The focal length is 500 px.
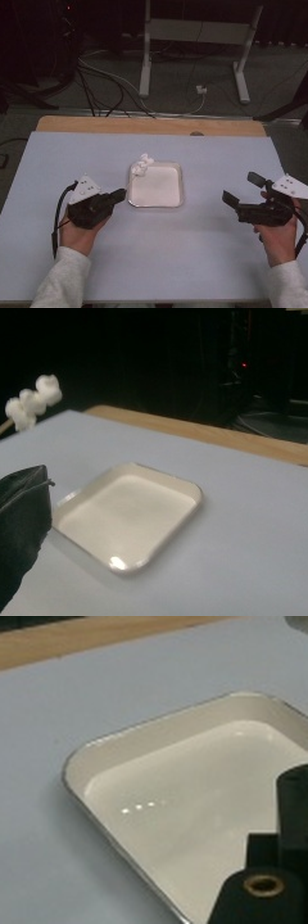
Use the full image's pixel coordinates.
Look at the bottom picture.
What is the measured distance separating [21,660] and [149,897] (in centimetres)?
27.2

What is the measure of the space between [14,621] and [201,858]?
176.5 cm

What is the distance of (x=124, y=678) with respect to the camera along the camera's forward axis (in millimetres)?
375

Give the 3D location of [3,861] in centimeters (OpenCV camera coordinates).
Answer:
(-6.6, 4.2, 24.7)

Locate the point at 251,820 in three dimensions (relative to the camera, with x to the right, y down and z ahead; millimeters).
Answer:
(52, 27, 260)

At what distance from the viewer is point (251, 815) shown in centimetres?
26.3

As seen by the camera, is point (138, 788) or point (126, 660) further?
point (126, 660)

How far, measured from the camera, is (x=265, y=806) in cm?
26.8

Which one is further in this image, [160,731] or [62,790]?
[160,731]

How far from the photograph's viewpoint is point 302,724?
305 millimetres

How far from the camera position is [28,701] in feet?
1.151

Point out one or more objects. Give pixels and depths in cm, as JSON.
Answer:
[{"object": "tray", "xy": [133, 749], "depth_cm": 29.7}]

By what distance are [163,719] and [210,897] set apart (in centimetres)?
12.0

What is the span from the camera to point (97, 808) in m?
0.270

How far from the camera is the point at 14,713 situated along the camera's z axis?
1.116ft

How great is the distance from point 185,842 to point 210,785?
0.045 meters

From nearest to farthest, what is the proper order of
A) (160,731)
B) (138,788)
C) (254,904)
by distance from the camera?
(254,904)
(138,788)
(160,731)

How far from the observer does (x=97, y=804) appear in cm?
27.3
